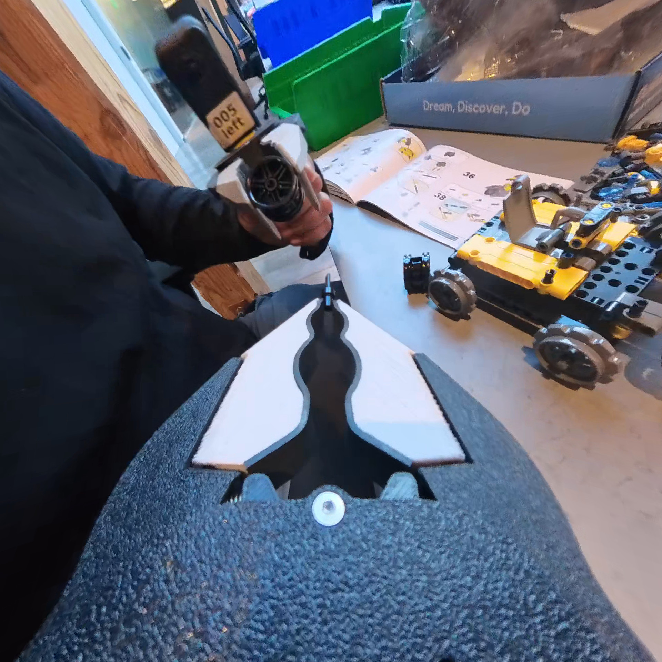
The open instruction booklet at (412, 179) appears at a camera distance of 327 mm.
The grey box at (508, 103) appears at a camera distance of 315 mm.
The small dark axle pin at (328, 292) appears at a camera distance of 150 mm.
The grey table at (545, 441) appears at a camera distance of 153 mm.
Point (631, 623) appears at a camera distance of 110 mm.
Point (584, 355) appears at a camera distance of 146 mm.
